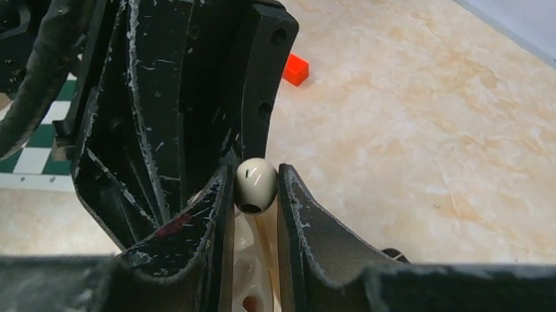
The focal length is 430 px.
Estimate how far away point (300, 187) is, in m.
0.120
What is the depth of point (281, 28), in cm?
17.8
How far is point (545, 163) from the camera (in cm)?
47.9
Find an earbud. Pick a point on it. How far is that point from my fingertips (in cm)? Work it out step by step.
Where the fingertips would meet: at (258, 175), depth: about 14.9 cm
Earbud: at (256, 172), depth: about 13.7 cm
Forward = object depth - fingertip depth = 13.7 - 14.9 = -1.2 cm
Right of the fingertips: about 0.0 cm
Down from the fingertips: about -0.2 cm
Distance = sqrt(forward^2 + right^2 + down^2) = sqrt((-1.2)^2 + 0.0^2 + (-0.2)^2) = 1.2 cm
